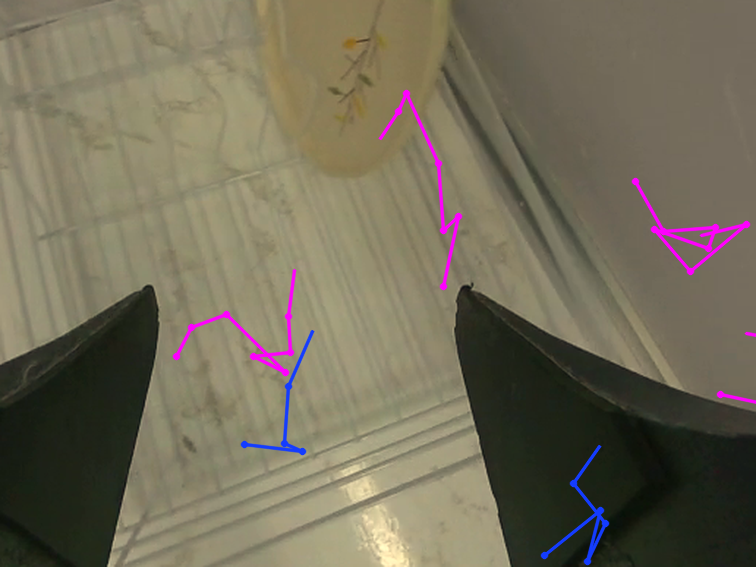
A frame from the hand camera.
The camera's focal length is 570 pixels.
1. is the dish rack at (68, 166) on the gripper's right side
no
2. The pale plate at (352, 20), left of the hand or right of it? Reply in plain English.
Relative to the end effector, the pale plate at (352, 20) falls on the right.
